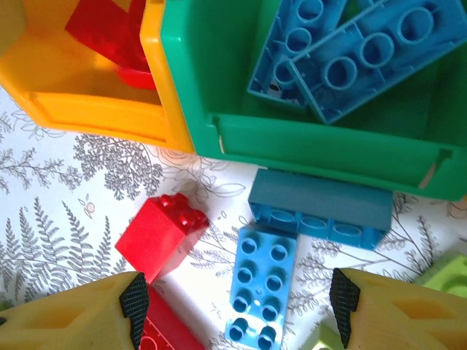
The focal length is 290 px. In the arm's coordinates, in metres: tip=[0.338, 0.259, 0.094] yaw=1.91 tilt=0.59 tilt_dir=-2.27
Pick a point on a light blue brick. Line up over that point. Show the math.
Light blue brick: at (261, 292)
Going straight down, the gripper lands at: (273, 249)
Offset right in the picture ~ -0.007 m
Offset up in the picture ~ -0.024 m
Picture right, in the arm's axes = (cos(yaw), sin(yaw)) = (cos(1.91), sin(1.91)) = (-0.333, 0.943)
Picture up, in the arm's axes = (-sin(yaw), cos(yaw)) = (-0.943, -0.333)
Move = offset right * picture right + offset up * picture up = -0.007 * (-0.333, 0.943) + (-0.024) * (-0.943, -0.333) = (0.025, 0.001) m
New position = tip + move = (0.338, 0.259) + (0.025, 0.001) = (0.363, 0.260) m
Length of the move = sqrt(0.025**2 + 0.001**2) = 0.025 m
Lined up before the move (within 0.02 m)? 0.025 >= 0.02, so no
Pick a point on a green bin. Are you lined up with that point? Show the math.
Green bin: at (219, 80)
Going straight down, the gripper lands at: (273, 249)
Offset right in the picture ~ -0.018 m
Offset up in the picture ~ 0.082 m
Picture right, in the arm's axes = (cos(yaw), sin(yaw)) = (cos(1.91), sin(1.91)) = (-0.333, 0.943)
Picture up, in the arm's axes = (-sin(yaw), cos(yaw)) = (-0.943, -0.333)
Move = offset right * picture right + offset up * picture up = -0.018 * (-0.333, 0.943) + 0.082 * (-0.943, -0.333) = (-0.071, -0.044) m
New position = tip + move = (0.338, 0.259) + (-0.071, -0.044) = (0.267, 0.215) m
Length of the move = sqrt((-0.071)**2 + (-0.044)**2) = 0.084 m
Lined up (within 0.02 m)? 0.084 >= 0.02, so no
